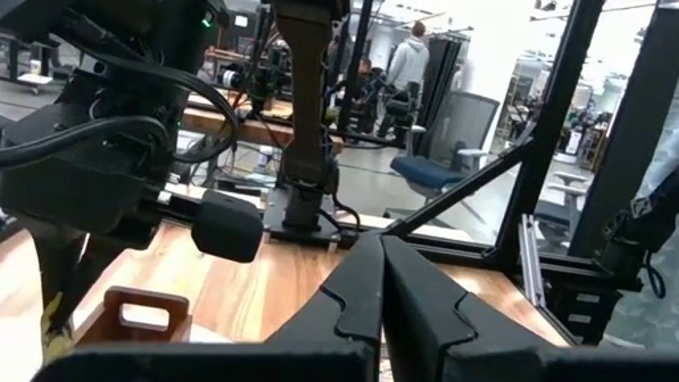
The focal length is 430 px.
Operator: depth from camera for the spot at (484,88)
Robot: 486.5 cm
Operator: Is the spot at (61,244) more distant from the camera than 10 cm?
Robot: yes
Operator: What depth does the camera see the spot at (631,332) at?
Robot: 251.8 cm
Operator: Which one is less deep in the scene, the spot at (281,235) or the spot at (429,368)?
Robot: the spot at (429,368)
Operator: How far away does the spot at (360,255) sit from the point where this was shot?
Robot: 9.2 cm
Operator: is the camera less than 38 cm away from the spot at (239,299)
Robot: no
